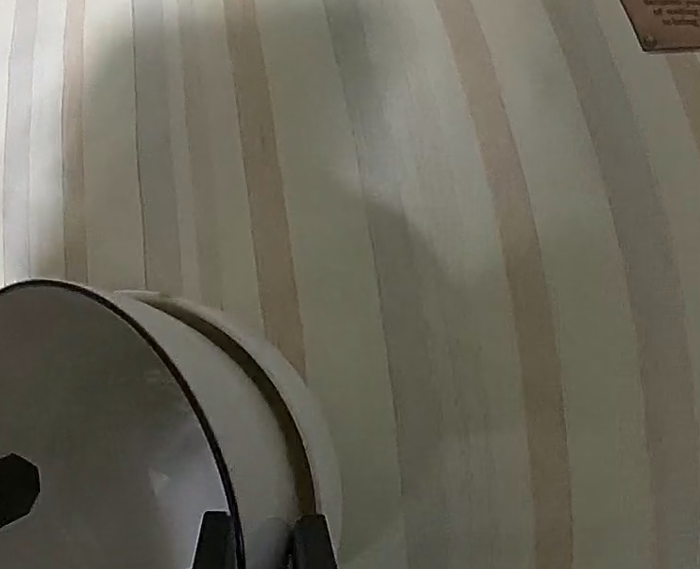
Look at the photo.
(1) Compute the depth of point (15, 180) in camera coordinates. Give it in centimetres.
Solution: 23.4 centimeters.
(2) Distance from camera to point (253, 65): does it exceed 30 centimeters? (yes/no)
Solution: No.
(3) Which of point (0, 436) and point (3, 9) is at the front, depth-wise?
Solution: Point (0, 436).
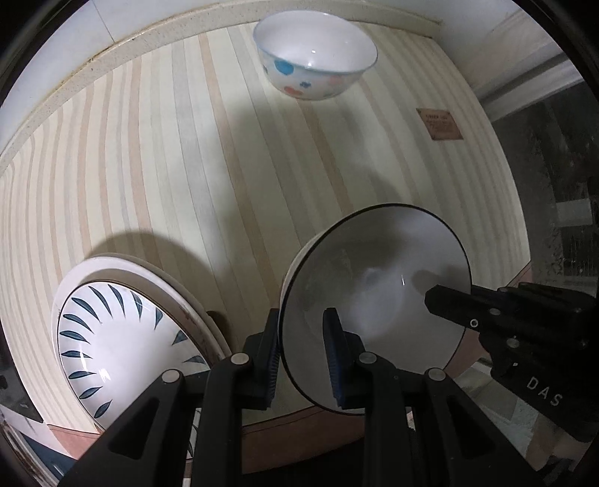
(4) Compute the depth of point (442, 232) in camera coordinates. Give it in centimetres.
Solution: 11.3 centimeters.
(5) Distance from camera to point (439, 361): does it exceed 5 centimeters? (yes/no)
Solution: Yes.
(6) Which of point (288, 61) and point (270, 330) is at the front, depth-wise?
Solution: Point (270, 330).
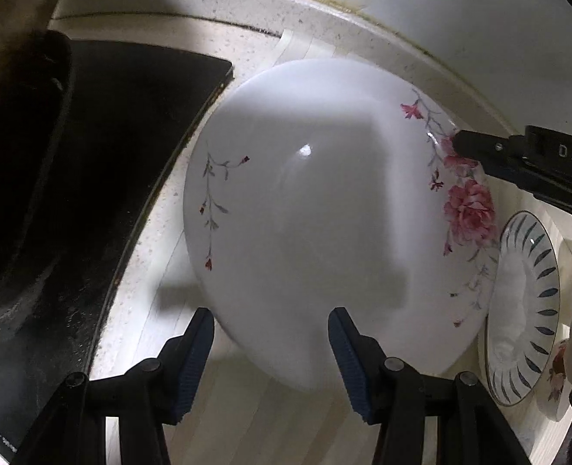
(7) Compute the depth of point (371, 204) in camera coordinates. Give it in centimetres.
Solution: 17.6 centimeters.
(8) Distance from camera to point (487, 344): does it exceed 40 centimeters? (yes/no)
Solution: No.
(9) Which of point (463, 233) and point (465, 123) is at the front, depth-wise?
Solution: Point (463, 233).
